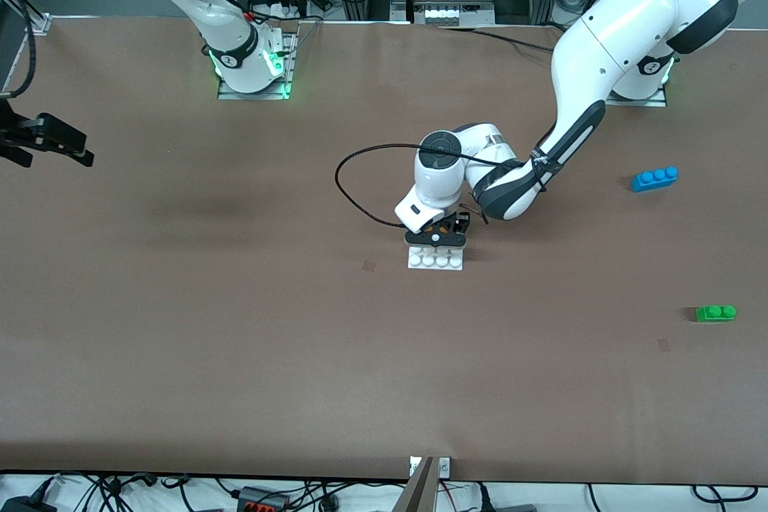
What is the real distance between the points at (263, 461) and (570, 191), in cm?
94.1
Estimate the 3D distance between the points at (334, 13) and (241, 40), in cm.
125.8
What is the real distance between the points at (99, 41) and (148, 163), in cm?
44.0
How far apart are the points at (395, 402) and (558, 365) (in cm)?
37.0
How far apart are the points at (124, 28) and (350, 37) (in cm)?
65.1
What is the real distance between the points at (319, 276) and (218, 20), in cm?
62.6
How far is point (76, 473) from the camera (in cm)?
96.4
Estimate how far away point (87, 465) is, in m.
0.968
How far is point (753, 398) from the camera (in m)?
1.011
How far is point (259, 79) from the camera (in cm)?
125.0
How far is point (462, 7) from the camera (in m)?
2.218
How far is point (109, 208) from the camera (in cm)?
116.1
